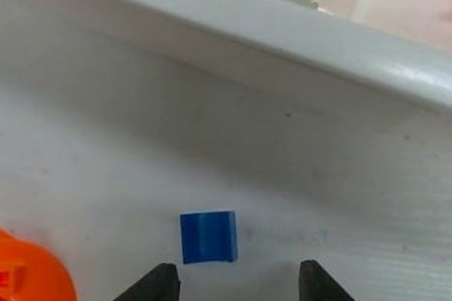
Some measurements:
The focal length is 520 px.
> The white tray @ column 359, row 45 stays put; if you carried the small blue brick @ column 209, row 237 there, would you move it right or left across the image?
right
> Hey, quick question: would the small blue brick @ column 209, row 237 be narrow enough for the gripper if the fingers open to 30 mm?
yep
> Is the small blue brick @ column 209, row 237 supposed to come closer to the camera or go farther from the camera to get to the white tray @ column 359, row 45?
closer
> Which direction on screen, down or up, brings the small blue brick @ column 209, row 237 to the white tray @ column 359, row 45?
up
